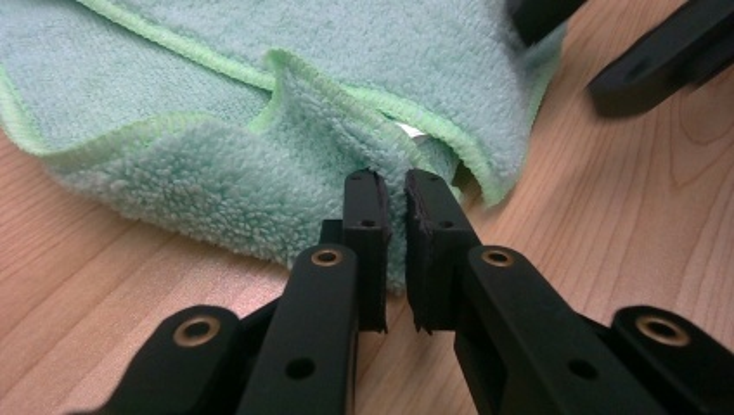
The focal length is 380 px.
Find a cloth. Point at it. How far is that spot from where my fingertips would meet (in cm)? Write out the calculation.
Where the fingertips would meet: pixel (383, 191), depth ≈ 10.8 cm
Cloth: pixel (215, 104), depth ≈ 11.7 cm
Ahead = object depth - fingertip depth = 11.7 - 10.8 = 0.9 cm
Right of the fingertips ≈ -5.2 cm
Down from the fingertips ≈ -2.8 cm
Total distance = √(ahead² + right² + down²) = √(0.9² + (-5.2)² + (-2.8)²) = 6.0 cm
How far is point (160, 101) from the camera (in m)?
0.115
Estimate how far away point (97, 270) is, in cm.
9.9
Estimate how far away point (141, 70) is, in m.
0.122
